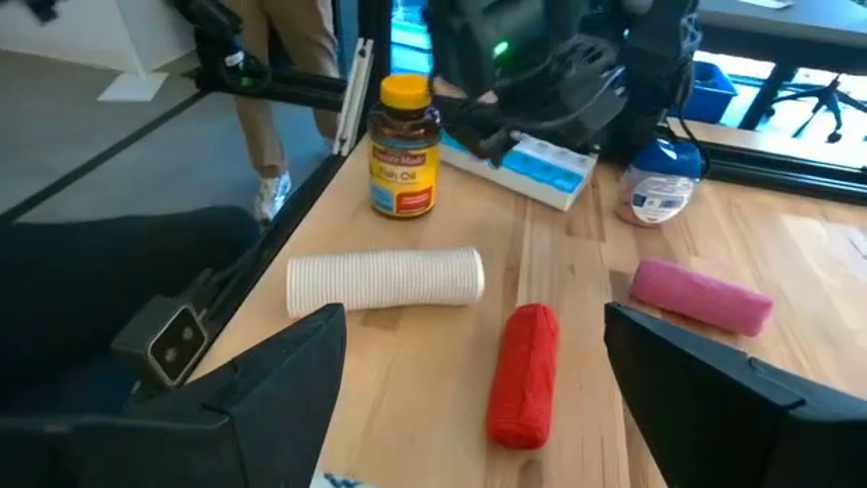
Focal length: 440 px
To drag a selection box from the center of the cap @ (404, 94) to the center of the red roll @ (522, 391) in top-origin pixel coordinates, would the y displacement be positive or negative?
positive

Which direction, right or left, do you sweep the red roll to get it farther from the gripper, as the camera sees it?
right

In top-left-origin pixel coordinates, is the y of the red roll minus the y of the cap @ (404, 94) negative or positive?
positive

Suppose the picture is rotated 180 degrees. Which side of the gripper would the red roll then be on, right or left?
left

